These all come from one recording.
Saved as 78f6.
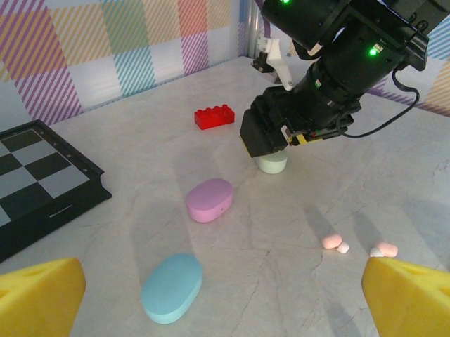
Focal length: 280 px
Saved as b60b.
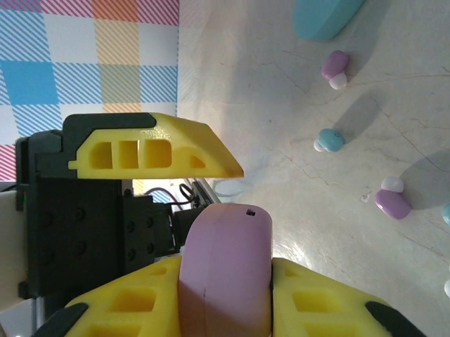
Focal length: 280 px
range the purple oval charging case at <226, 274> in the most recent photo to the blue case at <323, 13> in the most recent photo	0.189 m
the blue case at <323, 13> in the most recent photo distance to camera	0.187 m
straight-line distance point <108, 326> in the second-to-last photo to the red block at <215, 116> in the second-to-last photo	0.335 m
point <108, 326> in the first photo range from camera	0.228 m
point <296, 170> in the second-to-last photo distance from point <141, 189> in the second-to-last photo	0.212 m
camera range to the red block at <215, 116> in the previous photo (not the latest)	0.467 m
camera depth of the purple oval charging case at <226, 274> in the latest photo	0.073 m
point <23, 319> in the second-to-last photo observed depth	0.066 m
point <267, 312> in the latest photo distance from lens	0.071 m
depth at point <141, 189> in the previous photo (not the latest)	0.356 m
